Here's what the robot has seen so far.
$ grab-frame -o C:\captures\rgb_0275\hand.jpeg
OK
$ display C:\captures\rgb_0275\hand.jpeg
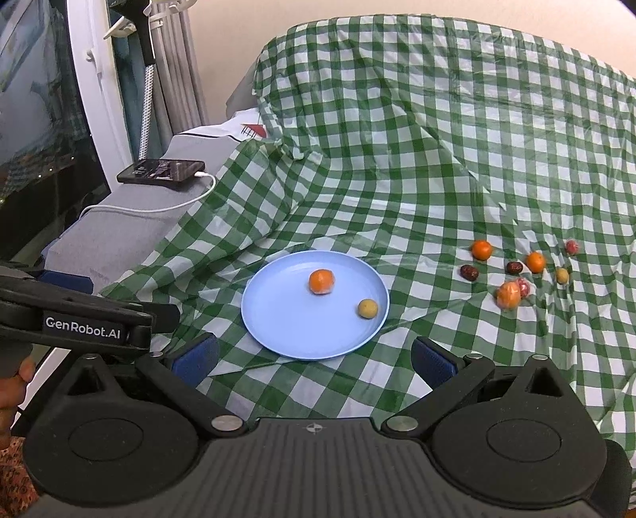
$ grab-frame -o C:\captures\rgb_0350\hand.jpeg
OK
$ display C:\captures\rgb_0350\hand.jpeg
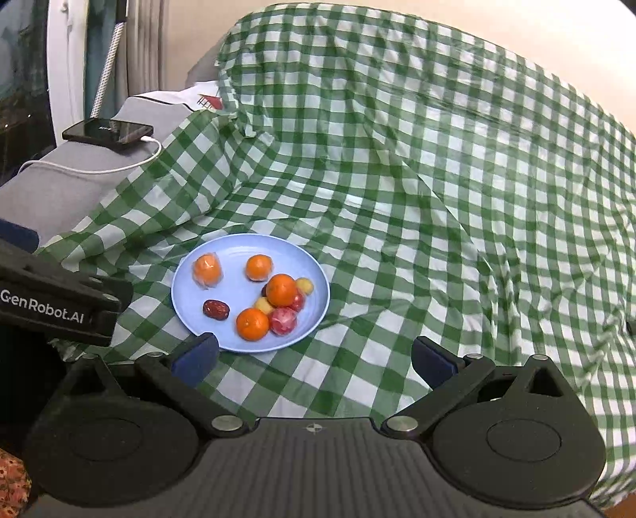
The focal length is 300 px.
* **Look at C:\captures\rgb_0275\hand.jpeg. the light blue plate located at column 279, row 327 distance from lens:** 0.384 meters
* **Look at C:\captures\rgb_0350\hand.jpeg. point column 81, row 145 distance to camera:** 0.305 meters
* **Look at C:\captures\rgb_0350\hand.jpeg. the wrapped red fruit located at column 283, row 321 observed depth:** 0.323 meters
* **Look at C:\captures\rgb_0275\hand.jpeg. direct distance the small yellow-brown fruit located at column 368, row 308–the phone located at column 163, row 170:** 0.383 meters
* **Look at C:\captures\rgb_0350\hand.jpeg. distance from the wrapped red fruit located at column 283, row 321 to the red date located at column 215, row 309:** 0.080 meters
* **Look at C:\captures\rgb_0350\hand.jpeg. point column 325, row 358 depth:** 0.326 meters
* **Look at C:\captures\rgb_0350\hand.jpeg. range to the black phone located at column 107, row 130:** 0.333 meters
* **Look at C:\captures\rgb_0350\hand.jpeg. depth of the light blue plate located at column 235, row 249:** 0.419 meters
